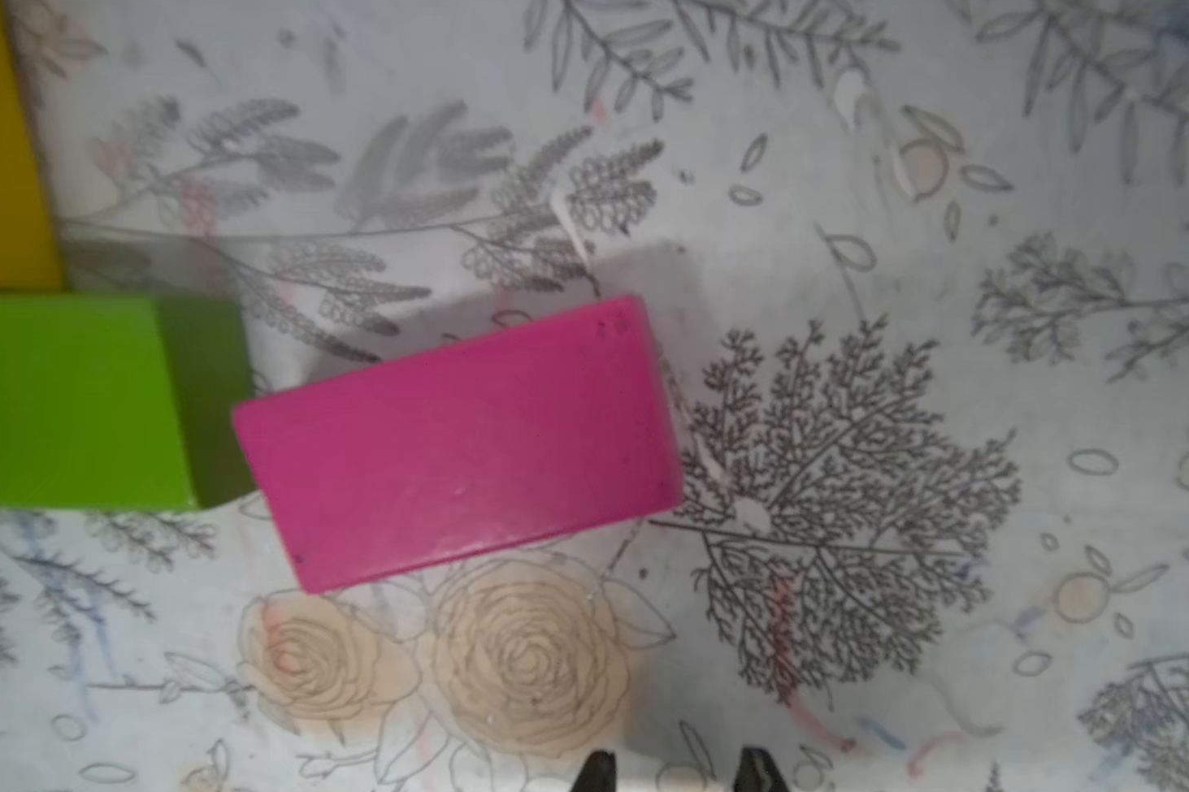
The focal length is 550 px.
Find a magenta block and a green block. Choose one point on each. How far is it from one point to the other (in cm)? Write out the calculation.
Magenta block: at (491, 443), depth ≈ 7.6 cm
Green block: at (68, 396), depth ≈ 7.7 cm
Offset in the image plane ≈ 6.0 cm
Depth offset = 7.7 - 7.6 = 0.1 cm
Distance = √(offset in the image plane² + depth offset²) = √(6.0² + 0.1²) = 6.0 cm
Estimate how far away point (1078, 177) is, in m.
0.08
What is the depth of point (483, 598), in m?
0.10
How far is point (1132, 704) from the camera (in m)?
0.10
